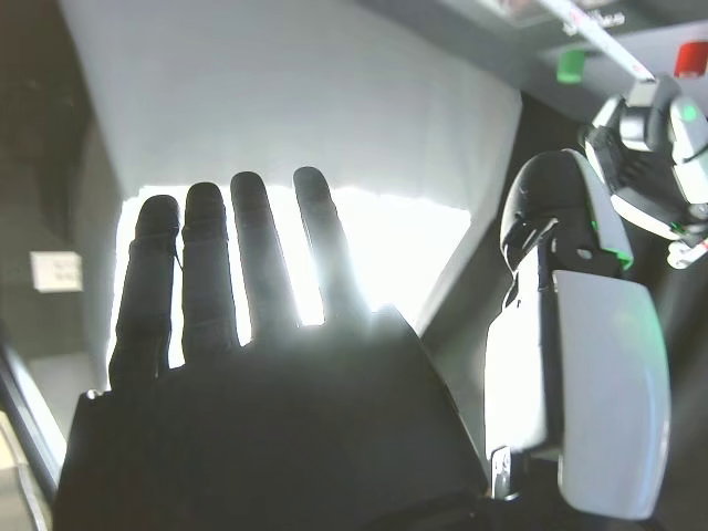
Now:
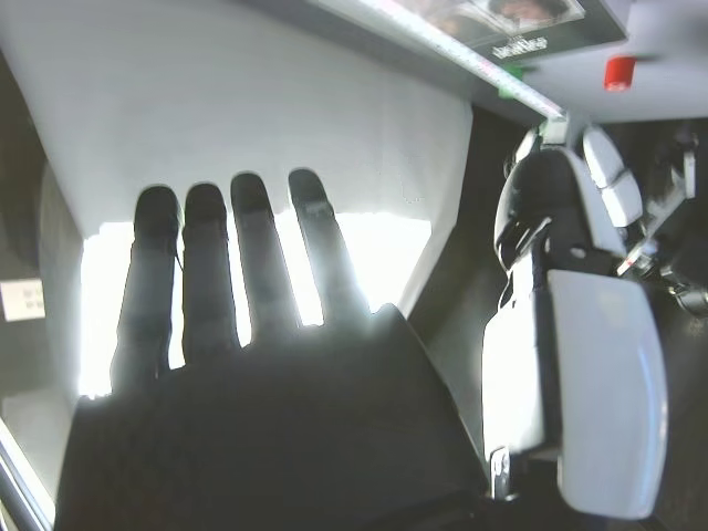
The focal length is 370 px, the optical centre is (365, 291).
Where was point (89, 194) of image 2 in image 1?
[130, 159]
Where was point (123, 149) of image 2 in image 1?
[167, 115]
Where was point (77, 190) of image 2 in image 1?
[120, 154]
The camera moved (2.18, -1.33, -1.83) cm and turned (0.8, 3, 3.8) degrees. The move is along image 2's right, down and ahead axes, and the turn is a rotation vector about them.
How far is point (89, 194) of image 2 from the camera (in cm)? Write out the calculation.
Match in image 1: (130, 159)
Lens distortion: too large to triangulate
Depth ≈ 40.7 cm
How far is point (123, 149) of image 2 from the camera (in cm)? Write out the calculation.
Match in image 1: (167, 115)
Lens distortion: small
Corrected for the turn = (167, 115) rotated by (-0.8, -3, -3.8) degrees = (131, 130)
Shift in y = 130 − 149 = -19 px
Pixels from centre = 130 − 291 = -161 px
Depth = (focal length × move down − pixels from centre × move ahead) ÷ shift = (370 × (-1.33) − (-161) × (-1.83)) ÷ (-19) = (-492.1 − 294.63) ÷ (-19) = -786.73 ÷ (-19) = 41.4 cm
